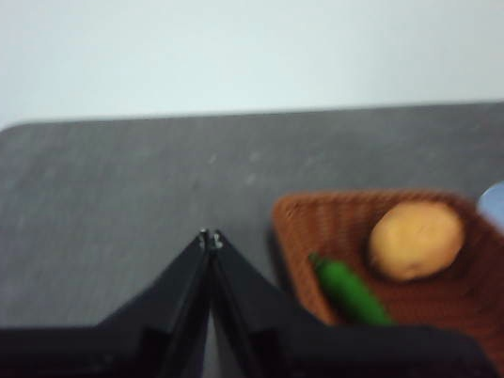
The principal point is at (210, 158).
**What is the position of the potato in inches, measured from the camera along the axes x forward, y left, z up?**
(14.1, -6.8, -2.7)

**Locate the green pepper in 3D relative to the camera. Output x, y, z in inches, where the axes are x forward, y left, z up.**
(13.4, -4.1, -4.0)

